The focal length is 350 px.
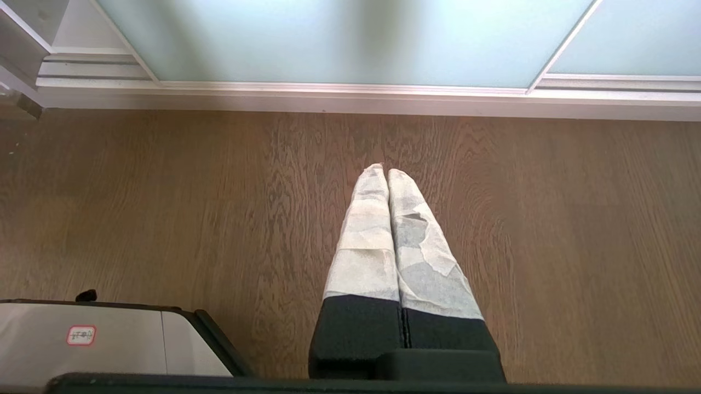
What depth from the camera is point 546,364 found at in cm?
67.9

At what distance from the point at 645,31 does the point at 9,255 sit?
1.286m

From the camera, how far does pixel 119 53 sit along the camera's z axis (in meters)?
0.796

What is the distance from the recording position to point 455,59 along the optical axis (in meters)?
0.685

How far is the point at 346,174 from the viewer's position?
31.00 inches

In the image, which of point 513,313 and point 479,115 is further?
point 479,115

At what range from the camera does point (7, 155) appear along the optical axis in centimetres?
78.2

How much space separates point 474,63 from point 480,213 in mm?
310

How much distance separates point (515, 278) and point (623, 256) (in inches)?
9.80

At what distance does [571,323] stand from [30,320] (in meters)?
0.888

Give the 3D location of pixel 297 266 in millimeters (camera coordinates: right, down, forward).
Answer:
(-113, 140, 717)

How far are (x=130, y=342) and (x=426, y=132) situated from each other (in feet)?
2.239

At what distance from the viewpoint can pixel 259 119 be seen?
2.719 ft

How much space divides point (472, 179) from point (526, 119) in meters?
0.213

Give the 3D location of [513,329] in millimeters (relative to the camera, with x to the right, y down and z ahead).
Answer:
(318, 262, 695)

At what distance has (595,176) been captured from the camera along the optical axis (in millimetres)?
800

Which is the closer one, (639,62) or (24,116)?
(639,62)

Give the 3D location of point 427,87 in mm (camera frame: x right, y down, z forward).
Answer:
(161, -240, 766)

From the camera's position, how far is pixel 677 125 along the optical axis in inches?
33.36

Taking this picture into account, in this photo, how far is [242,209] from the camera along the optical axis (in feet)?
2.475
